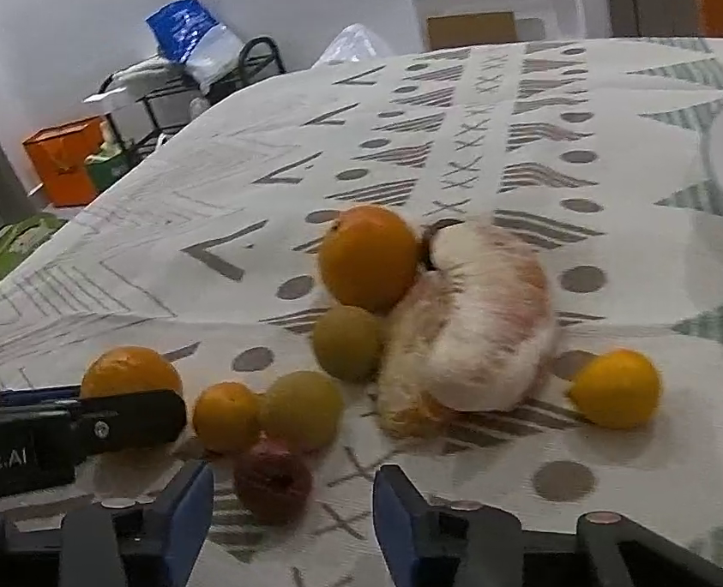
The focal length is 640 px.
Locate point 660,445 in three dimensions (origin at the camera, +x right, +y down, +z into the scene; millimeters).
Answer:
(91, 44, 174)

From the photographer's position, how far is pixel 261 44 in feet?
6.190

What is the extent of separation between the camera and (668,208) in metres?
0.260

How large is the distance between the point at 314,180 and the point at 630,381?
0.231 m

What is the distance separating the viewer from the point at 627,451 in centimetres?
17.6

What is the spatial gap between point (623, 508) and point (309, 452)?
0.101m

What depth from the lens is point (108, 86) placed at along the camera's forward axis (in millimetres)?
1999

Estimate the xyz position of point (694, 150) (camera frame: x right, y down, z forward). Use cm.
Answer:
(17.1, -7.4, 29.1)

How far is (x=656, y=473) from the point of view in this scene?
16.7cm

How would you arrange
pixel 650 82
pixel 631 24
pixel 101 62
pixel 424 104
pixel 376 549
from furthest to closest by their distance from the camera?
pixel 101 62, pixel 631 24, pixel 424 104, pixel 650 82, pixel 376 549

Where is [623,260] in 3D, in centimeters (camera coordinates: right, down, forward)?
(10.6, -1.4, 24.3)

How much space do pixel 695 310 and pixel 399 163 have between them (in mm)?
194

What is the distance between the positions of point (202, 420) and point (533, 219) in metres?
0.161

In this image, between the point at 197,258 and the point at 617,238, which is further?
the point at 197,258

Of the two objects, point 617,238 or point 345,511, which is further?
point 617,238

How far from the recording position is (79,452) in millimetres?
155

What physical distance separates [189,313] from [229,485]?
0.365ft

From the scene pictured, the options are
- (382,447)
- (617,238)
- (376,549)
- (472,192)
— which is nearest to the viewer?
(376,549)

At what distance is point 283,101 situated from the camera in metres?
0.514

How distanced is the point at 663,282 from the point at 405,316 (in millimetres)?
102

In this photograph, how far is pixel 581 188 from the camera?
0.287 meters

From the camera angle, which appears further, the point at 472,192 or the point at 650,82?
the point at 650,82

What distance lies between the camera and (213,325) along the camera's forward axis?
282mm
